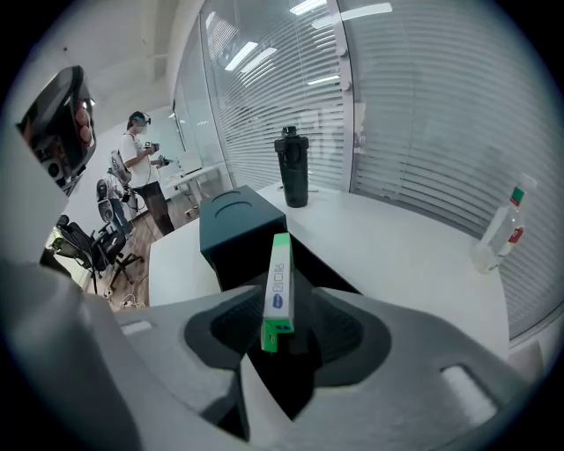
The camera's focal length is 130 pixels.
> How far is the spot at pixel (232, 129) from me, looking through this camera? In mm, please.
Maybe 805mm.
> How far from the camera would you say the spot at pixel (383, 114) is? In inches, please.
Somewhere near 9.7in.
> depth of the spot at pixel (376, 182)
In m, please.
0.361m from the camera.
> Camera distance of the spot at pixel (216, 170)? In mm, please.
The camera is 1446mm from the spot at pixel (216, 170).
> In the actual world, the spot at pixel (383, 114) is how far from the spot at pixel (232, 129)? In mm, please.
Looks like 926mm.
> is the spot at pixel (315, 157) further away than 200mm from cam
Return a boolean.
True
